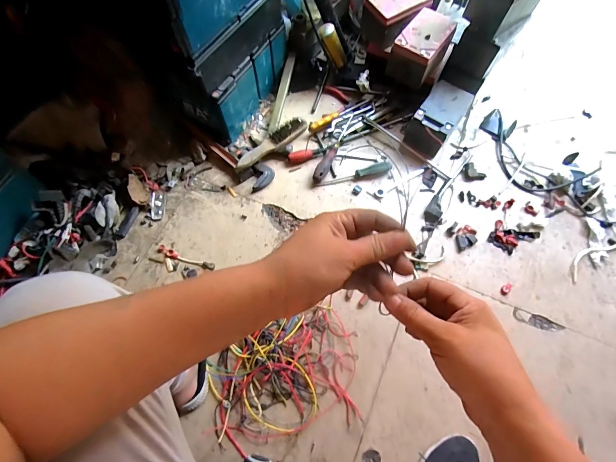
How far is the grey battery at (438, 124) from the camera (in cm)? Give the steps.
Edge pixels: (459, 88), (415, 150)
Physical size across the view ≈ 20.1 cm
Size in the image = sqrt((459 - 415)^2 + (150 - 88)^2) = 76 px
Focal length ≈ 330 px
Depth = focal length * physical size / size in the image = 330 * 20.1 / 76 = 87.3 cm
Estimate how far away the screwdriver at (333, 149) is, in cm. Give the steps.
Edge pixels: (353, 116), (313, 183)
Physical size across the view ≈ 20.8 cm
Size in the image = sqrt((353 - 313)^2 + (183 - 116)^2) = 78 px
Depth = focal length * physical size / size in the image = 330 * 20.8 / 78 = 88.0 cm
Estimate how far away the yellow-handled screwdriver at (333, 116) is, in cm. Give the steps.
Edge pixels: (309, 131), (369, 98)
Physical size across the view ≈ 19.2 cm
Size in the image = sqrt((369 - 309)^2 + (131 - 98)^2) = 68 px
Depth = focal length * physical size / size in the image = 330 * 19.2 / 68 = 93.2 cm
